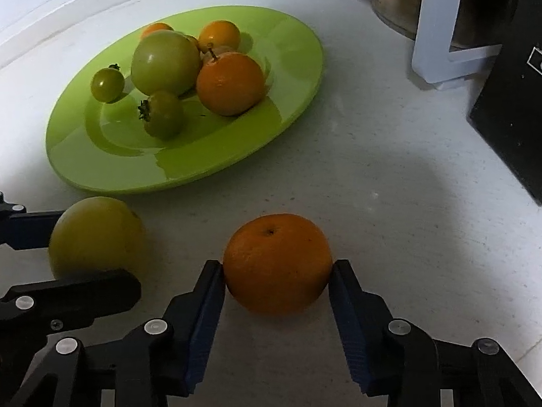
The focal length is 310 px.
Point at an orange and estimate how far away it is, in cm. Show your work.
Pixel: (276, 261)
Opposite edges: (223, 271), (332, 258)
Size in pixels = √((332 − 223)² + (271 − 258)²) = 110 px
True size ≈ 4.0 cm
Depth = focal length × true size / size in pixels = 310 × 4.0 / 110 = 11.3 cm
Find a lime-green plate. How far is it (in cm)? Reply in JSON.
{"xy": [99, 147], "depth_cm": 18.4}
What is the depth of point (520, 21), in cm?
11.3
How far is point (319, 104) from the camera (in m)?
0.20
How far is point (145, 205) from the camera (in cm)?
16.5
